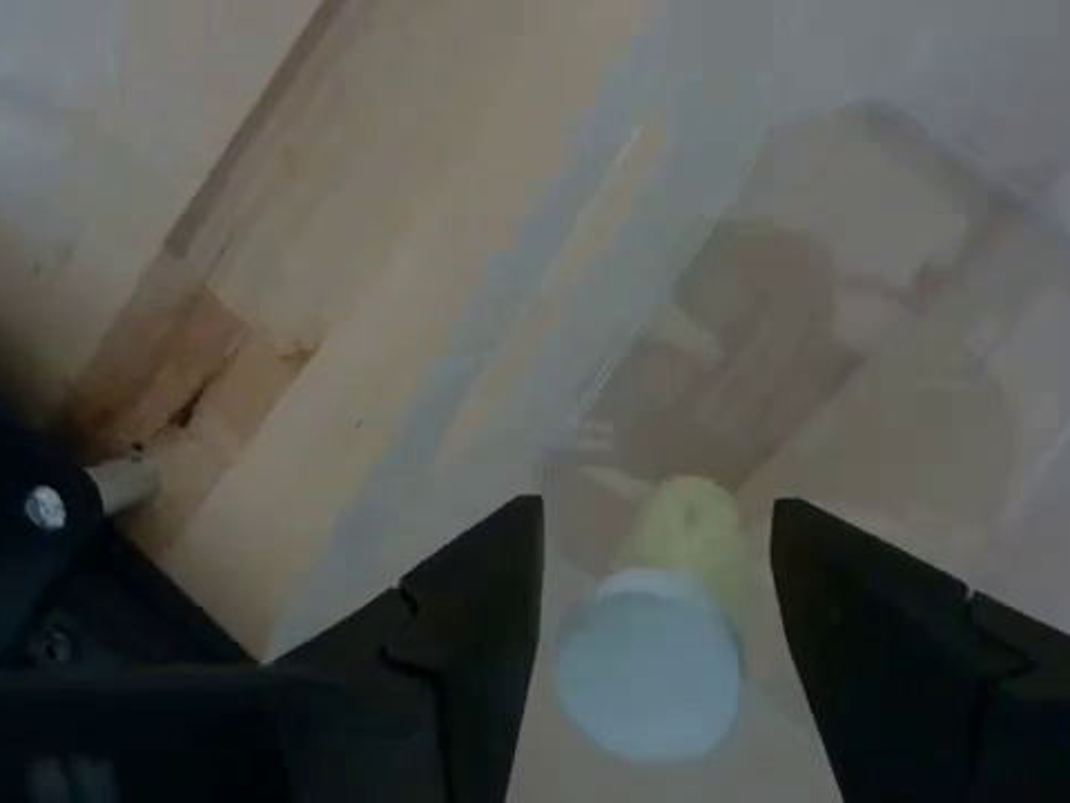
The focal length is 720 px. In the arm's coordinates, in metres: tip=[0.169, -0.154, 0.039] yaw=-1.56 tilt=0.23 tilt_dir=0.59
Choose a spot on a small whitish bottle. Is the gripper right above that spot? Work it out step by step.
Small whitish bottle: at (658, 614)
Where the gripper would land: (667, 535)
Gap right in the picture: about 0.000 m
Gap up in the picture: about -0.005 m
Picture right, in the arm's axes = (cos(yaw), sin(yaw)) = (cos(-1.56), sin(-1.56)) = (0.011, -1.000)
Picture up, in the arm's axes = (-sin(yaw), cos(yaw)) = (1.000, 0.011)
Move = gap right * picture right + gap up * picture up = 0.000 * (0.011, -1.000) + (-0.005) * (1.000, 0.011) = (-0.005, 0.000) m
Goal = tip + move = (0.169, -0.154) + (-0.005, 0.000) = (0.164, -0.154) m
Length of the move = sqrt((-0.005)^2 + 0.000^2) = 0.005 m
Lined up (within 0.02 m)? 0.005 < 0.02, so yes
